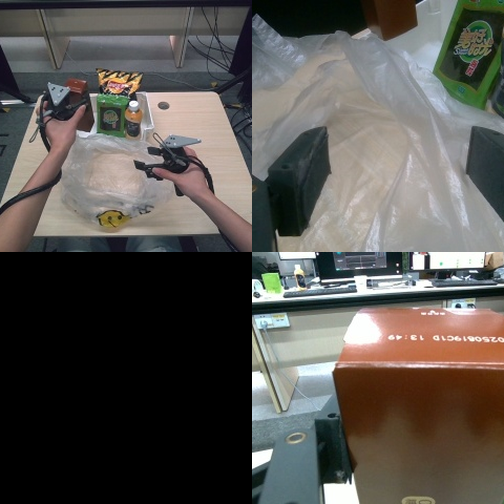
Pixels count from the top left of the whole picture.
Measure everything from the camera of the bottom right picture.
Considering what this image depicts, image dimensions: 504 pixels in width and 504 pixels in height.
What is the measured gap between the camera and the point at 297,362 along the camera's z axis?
149.4cm

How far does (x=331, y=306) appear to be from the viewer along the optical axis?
90.5 centimetres

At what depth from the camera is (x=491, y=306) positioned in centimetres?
152.5

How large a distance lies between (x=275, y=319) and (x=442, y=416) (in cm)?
143.6

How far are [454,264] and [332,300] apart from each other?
45.17 inches

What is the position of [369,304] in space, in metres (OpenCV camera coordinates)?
(-0.033, -0.296, 0.922)

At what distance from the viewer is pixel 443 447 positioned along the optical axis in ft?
0.229

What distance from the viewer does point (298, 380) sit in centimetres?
198.8

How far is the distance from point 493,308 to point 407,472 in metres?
1.751

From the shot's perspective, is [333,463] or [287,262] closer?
[333,463]

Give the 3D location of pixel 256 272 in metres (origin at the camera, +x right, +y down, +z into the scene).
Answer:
(-0.832, -0.733, 1.687)

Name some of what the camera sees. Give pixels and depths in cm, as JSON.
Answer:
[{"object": "carton", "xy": [441, 409], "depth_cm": 6.2}]

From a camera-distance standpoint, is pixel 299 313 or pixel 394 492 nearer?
pixel 394 492

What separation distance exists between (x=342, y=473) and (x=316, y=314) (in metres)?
1.390

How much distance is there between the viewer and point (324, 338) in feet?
4.742

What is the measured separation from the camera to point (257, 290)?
1.455 meters

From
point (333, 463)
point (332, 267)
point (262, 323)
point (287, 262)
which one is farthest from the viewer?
point (287, 262)

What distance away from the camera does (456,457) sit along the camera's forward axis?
2.82 inches
